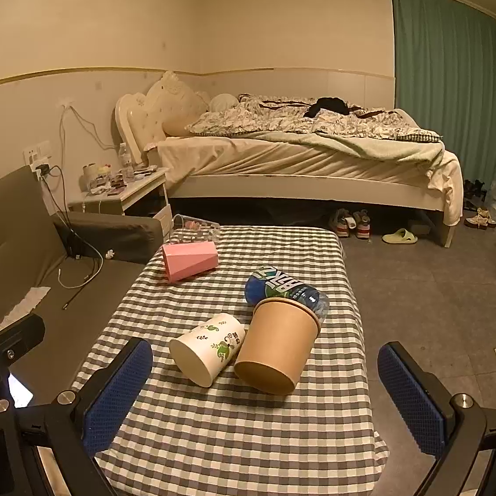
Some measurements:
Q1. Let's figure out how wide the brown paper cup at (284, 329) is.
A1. 2.9 inches

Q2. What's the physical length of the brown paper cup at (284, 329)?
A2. 4.4 inches

